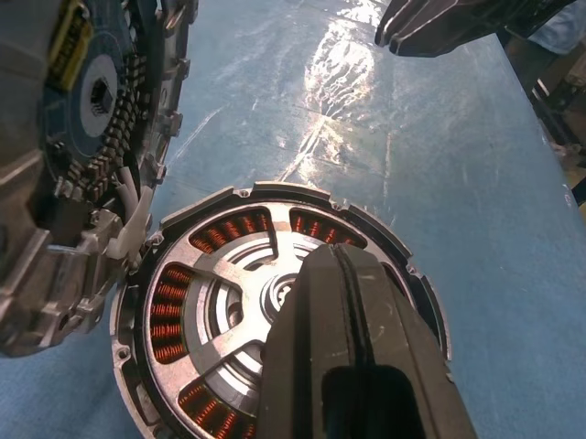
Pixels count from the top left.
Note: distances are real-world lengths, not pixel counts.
**what is distance between pixel (127, 103) and pixel (81, 194)
Tell me briefly.**
~2.7 centimeters

**Pixel (100, 367): more than 8 centimeters from the lens or not?**
yes

**Who is nearer to the camera, pixel (195, 345) or pixel (81, 194)? Answer in a sentence.**
Pixel (81, 194) is in front.

**Estimate the true distance between pixel (195, 345) and pixel (441, 358). Answer in a sentence.**
The distance is about 6.3 centimeters.

**how far away is pixel (441, 358) from the camera in this shot
Answer in a sentence.**
That's 6.2 centimeters.

**Judge whether pixel (493, 111) lies more than 20 centimeters away from the camera.**
yes

